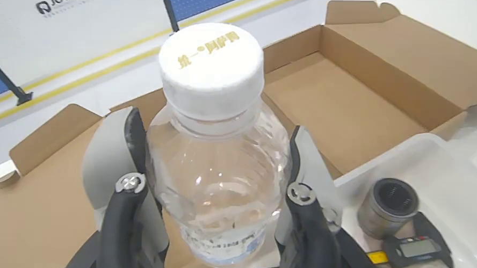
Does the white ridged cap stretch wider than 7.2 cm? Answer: no
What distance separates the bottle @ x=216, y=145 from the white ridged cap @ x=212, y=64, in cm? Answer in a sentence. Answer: They're about 3.2 cm apart.
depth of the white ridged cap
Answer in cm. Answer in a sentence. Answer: It's about 8.3 cm away.
